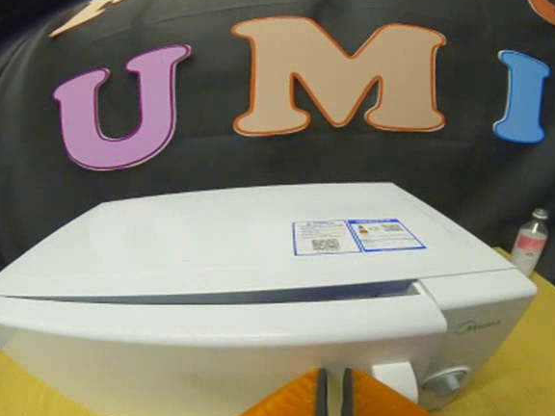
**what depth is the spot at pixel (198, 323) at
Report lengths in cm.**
12.2 cm

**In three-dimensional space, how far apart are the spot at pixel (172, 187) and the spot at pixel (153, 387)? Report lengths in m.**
0.460 m

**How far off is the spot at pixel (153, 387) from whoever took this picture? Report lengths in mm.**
139 mm

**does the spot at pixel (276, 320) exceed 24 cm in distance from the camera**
Nope

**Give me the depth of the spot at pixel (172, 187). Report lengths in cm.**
55.4 cm

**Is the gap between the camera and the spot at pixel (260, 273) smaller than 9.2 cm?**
Nope

